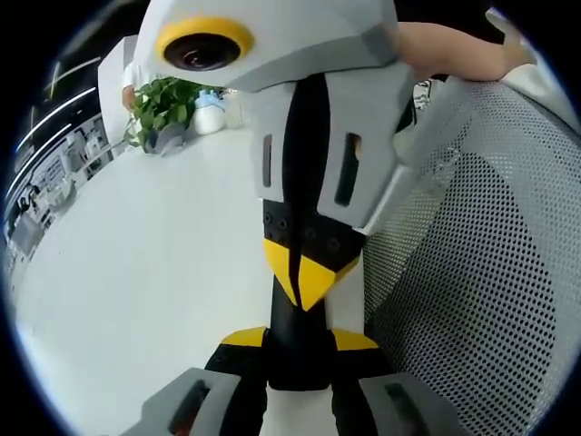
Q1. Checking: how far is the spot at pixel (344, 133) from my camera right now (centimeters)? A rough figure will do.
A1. Approx. 6 cm.

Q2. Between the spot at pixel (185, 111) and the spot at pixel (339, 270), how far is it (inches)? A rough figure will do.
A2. Approx. 24 in.

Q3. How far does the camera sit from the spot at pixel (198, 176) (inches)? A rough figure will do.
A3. Approx. 12 in.

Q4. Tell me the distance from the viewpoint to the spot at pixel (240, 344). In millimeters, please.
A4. Approx. 80 mm.

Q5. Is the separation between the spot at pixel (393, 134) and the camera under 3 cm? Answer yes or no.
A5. No.

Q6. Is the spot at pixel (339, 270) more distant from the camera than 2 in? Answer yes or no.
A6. Yes.

